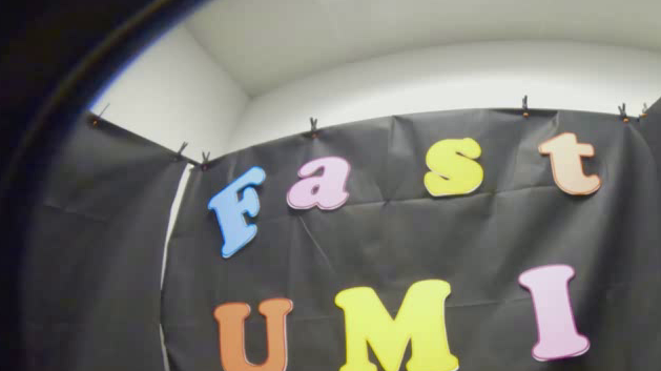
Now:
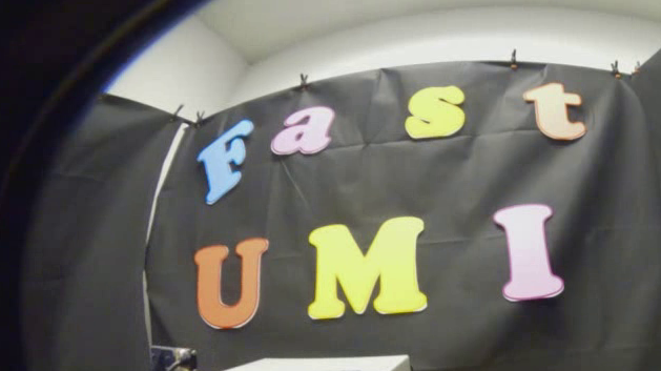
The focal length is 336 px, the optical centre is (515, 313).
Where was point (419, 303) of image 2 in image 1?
[451, 365]
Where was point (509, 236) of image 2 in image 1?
[534, 298]
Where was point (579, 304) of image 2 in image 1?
[603, 357]
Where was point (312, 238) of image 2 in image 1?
[338, 300]
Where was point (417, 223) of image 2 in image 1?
[444, 286]
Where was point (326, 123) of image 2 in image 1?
[342, 176]
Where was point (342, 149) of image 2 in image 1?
[361, 206]
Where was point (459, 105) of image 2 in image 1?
[476, 160]
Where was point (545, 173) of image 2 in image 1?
[565, 231]
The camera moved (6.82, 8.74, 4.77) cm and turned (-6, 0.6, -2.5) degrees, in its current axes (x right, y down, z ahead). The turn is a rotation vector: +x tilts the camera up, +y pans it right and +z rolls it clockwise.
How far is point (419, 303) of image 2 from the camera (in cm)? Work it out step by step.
Match in image 1: (451, 365)
Lens distortion: too large to triangulate
Depth by eye ~ 87.6 cm
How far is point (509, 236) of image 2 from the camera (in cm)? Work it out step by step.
Match in image 1: (534, 298)
Lens distortion: too large to triangulate
Depth by eye ~ 88.9 cm
